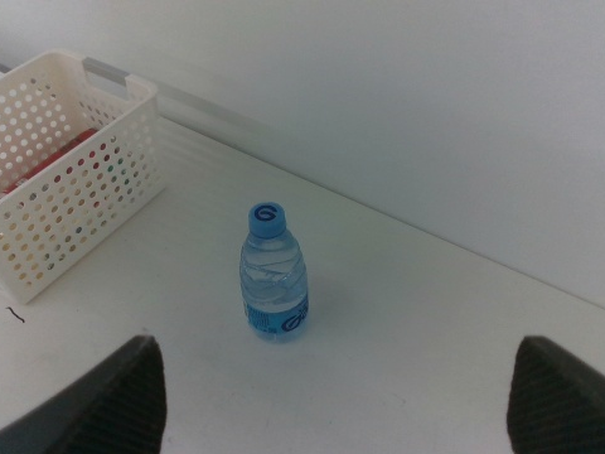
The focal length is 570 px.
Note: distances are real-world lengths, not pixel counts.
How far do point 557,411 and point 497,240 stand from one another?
583mm

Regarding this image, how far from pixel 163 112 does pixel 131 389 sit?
809 mm

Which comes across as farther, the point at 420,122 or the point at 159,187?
the point at 159,187

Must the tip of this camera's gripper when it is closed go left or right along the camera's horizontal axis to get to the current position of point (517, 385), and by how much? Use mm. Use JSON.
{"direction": "right", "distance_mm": 37}

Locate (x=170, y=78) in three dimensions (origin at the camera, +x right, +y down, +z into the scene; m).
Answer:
(-0.184, -0.207, 0.798)

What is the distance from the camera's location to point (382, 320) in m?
0.607

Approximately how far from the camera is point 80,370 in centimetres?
56.3

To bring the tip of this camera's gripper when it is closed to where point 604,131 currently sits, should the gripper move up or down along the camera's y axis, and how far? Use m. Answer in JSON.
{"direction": "up", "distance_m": 0.116}

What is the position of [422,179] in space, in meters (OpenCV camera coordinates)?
(0.138, -0.054, 0.655)

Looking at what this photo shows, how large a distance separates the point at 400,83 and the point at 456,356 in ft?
0.932

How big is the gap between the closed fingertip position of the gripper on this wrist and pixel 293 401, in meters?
0.444

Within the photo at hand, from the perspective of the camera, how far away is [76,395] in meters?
0.090

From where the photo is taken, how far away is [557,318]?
24.07 inches

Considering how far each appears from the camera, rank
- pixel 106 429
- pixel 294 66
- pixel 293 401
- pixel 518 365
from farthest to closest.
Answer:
pixel 294 66 → pixel 293 401 → pixel 518 365 → pixel 106 429

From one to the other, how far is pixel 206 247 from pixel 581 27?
1.455 feet

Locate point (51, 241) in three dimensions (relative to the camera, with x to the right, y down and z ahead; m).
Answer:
(-0.267, 0.015, 0.605)

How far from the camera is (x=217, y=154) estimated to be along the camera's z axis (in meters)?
0.807

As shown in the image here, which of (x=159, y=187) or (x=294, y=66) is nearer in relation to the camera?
(x=294, y=66)

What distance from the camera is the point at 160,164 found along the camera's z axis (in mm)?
723

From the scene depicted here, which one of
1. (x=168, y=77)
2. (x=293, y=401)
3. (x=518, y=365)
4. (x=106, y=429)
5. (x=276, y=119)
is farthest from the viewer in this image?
(x=168, y=77)

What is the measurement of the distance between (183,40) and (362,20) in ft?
0.886

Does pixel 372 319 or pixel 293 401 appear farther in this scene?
pixel 372 319

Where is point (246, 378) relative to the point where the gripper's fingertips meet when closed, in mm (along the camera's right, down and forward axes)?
(-62, 116, 440)

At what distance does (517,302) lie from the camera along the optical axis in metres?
0.628

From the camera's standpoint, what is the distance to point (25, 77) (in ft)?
2.250

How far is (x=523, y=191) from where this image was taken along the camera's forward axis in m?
0.589

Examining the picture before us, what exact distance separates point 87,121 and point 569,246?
617 millimetres
